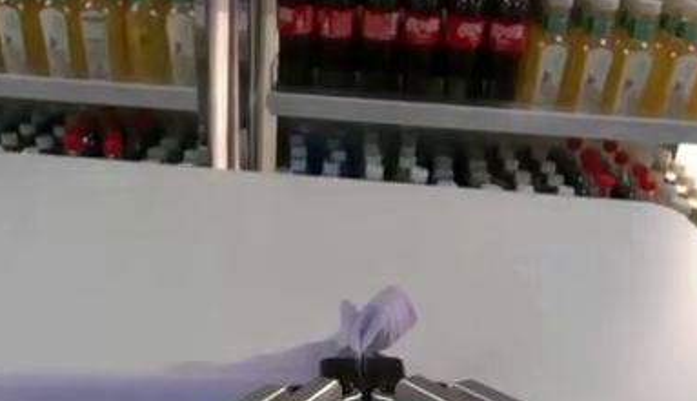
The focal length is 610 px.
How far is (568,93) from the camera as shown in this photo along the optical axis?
40.59 inches

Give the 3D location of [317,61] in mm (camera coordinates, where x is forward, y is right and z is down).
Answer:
(1035, -53, -234)

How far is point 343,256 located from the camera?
1.346 feet

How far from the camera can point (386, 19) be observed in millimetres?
995

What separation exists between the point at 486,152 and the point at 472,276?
917 mm

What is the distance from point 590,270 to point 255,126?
74.2 centimetres

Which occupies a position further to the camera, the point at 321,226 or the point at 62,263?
the point at 321,226

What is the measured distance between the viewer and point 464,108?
1018 mm

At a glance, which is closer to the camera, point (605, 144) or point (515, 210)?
point (515, 210)

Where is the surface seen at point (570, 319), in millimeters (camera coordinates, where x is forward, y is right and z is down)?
(362, 134, 72)

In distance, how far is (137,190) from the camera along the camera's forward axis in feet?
1.57

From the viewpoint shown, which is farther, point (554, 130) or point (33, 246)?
point (554, 130)

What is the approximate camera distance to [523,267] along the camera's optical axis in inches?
16.33

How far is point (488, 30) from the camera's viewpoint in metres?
1.00

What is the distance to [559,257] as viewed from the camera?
0.43 metres

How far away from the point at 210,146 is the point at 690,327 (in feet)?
2.47

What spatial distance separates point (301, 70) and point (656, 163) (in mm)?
755

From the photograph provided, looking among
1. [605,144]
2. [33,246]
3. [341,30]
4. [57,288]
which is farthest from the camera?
[605,144]

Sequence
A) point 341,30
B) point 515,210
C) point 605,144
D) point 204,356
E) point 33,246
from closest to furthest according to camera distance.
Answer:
point 204,356 → point 33,246 → point 515,210 → point 341,30 → point 605,144

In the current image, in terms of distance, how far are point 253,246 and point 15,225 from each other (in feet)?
0.55

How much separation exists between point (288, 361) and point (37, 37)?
3.150 feet

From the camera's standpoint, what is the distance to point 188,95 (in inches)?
40.15

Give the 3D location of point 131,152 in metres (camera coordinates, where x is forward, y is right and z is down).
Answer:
(1.127, -0.404, -0.089)
